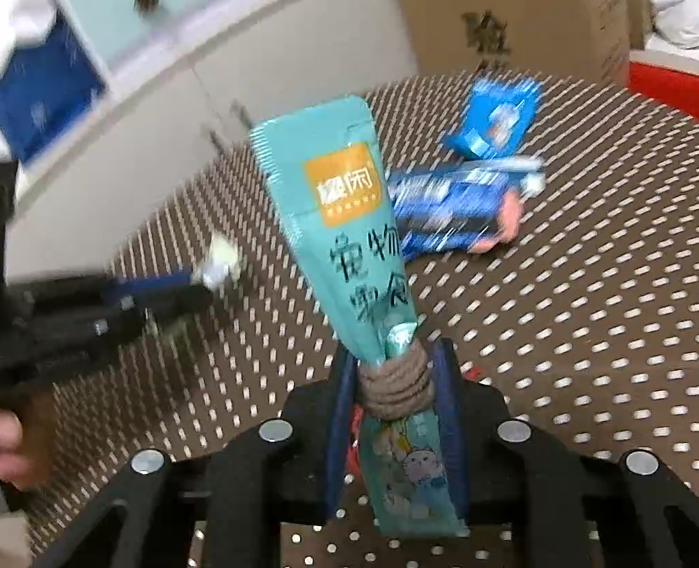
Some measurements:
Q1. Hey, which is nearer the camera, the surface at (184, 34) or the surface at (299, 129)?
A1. The surface at (299, 129).

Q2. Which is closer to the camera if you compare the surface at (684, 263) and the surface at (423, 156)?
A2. The surface at (684, 263).

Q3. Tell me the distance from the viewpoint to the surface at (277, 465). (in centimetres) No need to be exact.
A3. Approximately 8 cm.

